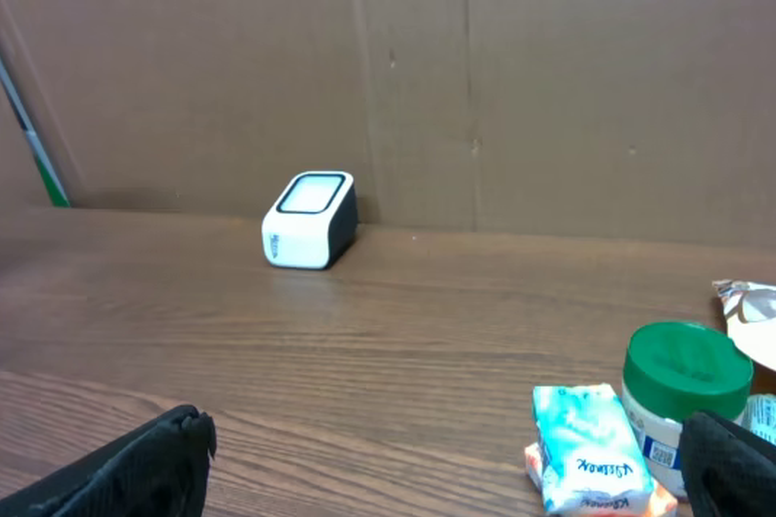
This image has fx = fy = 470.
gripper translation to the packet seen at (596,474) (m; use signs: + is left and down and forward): -0.071, 0.127, 0.101
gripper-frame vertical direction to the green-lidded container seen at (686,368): down
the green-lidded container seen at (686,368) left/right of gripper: right
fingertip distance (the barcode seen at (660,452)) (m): 0.216
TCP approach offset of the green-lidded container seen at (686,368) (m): 0.141
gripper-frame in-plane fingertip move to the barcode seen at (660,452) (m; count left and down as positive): -0.114, 0.136
